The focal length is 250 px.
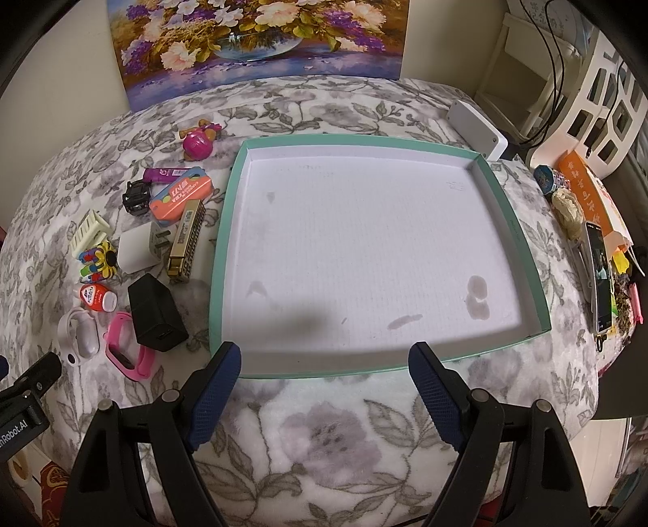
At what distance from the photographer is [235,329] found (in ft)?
0.593

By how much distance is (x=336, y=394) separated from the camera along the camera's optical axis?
16.6 cm

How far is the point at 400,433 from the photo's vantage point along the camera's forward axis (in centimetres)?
15.4

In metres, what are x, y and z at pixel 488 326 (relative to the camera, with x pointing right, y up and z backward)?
(0.149, -0.043, -0.186)

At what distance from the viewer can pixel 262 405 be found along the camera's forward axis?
161mm

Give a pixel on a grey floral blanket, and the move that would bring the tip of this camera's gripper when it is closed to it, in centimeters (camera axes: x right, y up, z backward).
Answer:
(324, 437), offset (0.0, -7.8, -2.4)

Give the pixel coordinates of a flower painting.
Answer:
(259, 36)

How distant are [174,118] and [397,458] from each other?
0.538 meters

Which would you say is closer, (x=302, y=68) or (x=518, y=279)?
(x=518, y=279)

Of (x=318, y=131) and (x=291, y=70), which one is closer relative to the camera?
(x=318, y=131)

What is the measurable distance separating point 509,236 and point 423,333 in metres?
0.152

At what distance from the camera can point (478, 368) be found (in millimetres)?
172

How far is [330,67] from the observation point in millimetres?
346

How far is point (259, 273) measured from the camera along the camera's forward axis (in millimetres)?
199

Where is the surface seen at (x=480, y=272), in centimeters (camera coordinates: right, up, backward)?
(15.2, 0.6, -20.6)

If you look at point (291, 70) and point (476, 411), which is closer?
point (476, 411)

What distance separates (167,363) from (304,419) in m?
0.120

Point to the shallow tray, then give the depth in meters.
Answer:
(510,226), 0.208 meters

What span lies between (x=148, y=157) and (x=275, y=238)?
253 millimetres

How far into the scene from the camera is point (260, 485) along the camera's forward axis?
13.4cm
